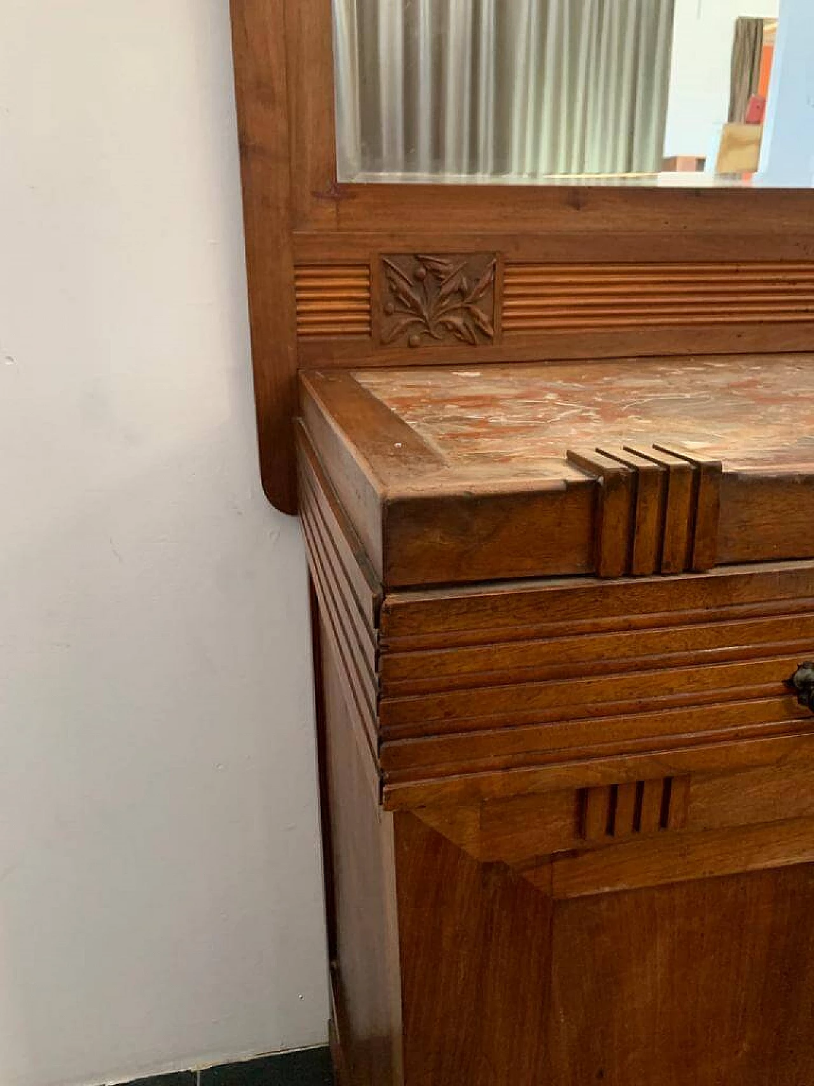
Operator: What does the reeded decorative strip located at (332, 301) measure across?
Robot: Roughly 0.07 m.
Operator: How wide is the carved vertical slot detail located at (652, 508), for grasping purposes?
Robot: Around 0.10 m, I'd say.
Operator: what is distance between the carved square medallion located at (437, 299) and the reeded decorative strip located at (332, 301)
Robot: Best guess: 0.10 m.
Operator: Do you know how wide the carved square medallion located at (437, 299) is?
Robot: It measures about 0.11 m.
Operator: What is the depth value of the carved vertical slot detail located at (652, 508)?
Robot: Roughly 0.84 m.
